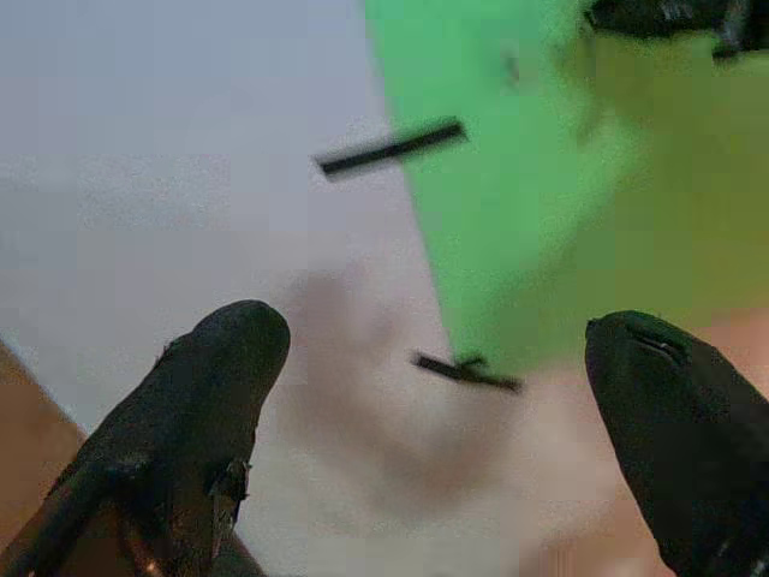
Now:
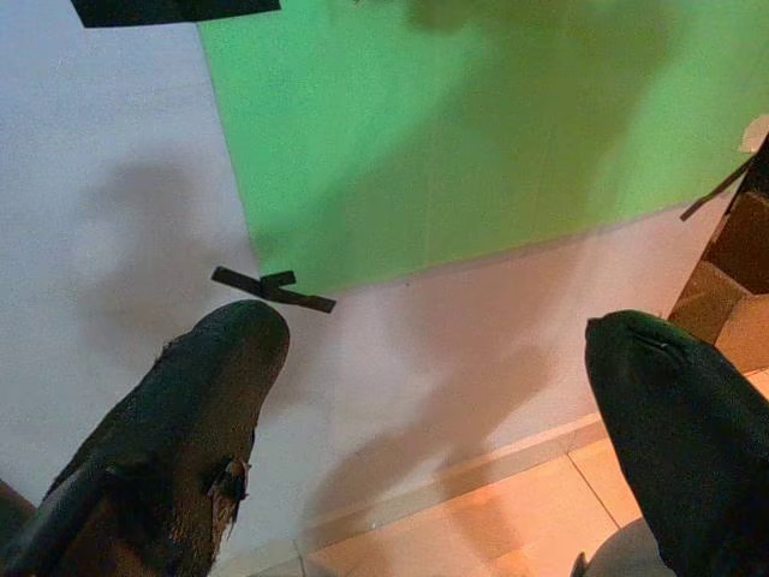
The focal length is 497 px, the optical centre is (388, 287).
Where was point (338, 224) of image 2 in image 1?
[522, 310]
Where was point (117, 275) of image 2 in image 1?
[340, 363]
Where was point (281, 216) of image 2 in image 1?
[472, 307]
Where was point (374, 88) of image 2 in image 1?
[550, 189]
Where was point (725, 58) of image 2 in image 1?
out of view
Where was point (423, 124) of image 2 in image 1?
[597, 213]
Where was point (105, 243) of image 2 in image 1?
[333, 337]
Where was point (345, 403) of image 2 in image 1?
[534, 487]
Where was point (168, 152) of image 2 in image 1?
[383, 261]
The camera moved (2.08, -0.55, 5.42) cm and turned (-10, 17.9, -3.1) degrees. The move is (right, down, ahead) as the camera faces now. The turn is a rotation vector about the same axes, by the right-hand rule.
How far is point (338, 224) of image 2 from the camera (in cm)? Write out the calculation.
Match in image 1: (522, 310)
Lens distortion: small
With the camera's turn undone = (522, 310) rotated by (10, -17.9, 3.1) degrees = (365, 226)
Shift in x = 365 - 338 = 27 px
Pixels from centre = 365 - 388 = -23 px
Depth = (focal length · move right - pixels from centre · move ahead) / shift = (497 · 2.08 - (-23) · 5.42) / 27 = (1033.76 - (-124.66)) / 27 = 1158.42 / 27 = 42.9 cm
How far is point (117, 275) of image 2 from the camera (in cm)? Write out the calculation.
Match in image 1: (340, 363)
Lens distortion: small
With the camera's turn undone = (340, 363) rotated by (10, -17.9, 3.1) degrees = (172, 270)
Shift in x = 172 - 117 = 55 px
Pixels from centre = 172 - 388 = -216 px
Depth = (focal length · move right - pixels from centre · move ahead) / shift = (497 · 2.08 - (-216) · 5.42) / 55 = (1033.76 - (-1170.72)) / 55 = 2204.48 / 55 = 40.1 cm
